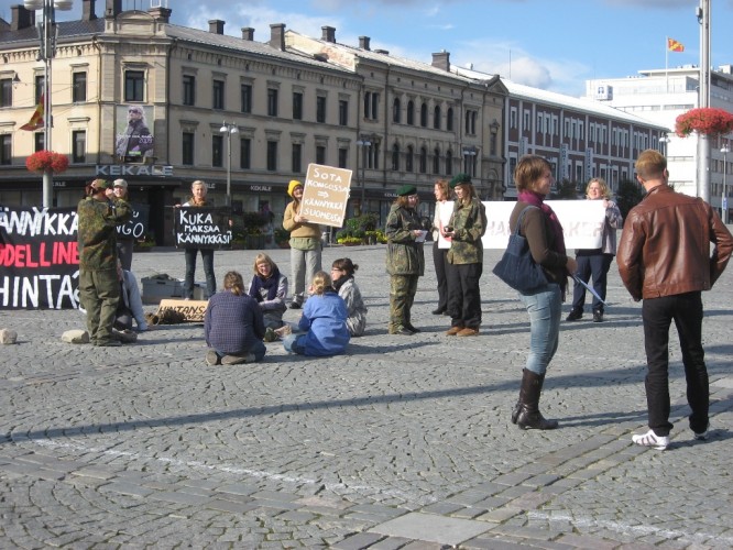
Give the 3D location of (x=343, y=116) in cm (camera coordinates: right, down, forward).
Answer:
(-144, -1017, 7150)

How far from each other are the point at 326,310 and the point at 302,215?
15.8 ft

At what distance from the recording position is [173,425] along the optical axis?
25.5ft

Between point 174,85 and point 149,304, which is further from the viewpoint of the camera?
point 174,85

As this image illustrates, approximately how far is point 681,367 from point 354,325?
388 cm

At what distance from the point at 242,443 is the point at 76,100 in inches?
2131

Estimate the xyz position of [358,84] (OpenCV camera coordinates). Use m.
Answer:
(-0.53, -12.29, 71.94)

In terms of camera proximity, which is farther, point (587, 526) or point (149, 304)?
point (149, 304)

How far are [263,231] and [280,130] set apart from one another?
55.8ft

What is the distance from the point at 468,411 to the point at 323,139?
62250 millimetres

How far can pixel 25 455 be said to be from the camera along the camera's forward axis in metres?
6.80

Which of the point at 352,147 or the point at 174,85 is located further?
the point at 352,147

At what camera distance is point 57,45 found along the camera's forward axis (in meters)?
58.2

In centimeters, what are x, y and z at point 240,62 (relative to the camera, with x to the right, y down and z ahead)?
(-715, -1208, 6338)

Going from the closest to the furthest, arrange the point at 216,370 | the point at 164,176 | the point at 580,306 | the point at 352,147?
the point at 216,370, the point at 580,306, the point at 164,176, the point at 352,147

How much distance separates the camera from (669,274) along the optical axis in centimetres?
689

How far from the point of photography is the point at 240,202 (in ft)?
208

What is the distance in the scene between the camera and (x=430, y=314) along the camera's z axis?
15969mm

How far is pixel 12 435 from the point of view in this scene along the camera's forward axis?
291 inches

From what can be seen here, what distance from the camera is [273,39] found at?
7025 centimetres

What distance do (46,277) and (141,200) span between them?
148 feet

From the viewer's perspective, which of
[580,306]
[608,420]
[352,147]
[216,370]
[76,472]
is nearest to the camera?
[76,472]

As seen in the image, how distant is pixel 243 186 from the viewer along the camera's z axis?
63.0 m
